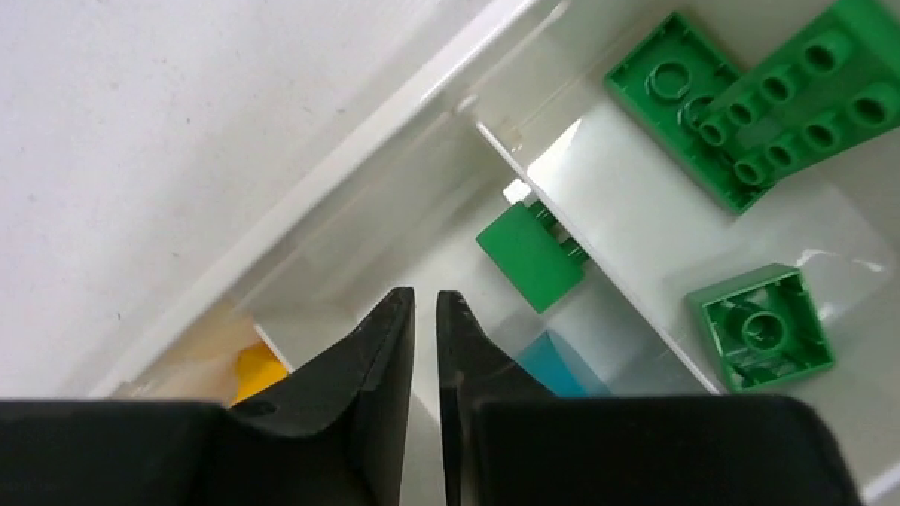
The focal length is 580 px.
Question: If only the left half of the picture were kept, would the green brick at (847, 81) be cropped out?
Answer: yes

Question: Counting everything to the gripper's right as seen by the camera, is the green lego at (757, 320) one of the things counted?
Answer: yes

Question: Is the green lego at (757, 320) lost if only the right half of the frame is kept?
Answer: no

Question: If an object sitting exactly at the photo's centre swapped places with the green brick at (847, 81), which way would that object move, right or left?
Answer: right

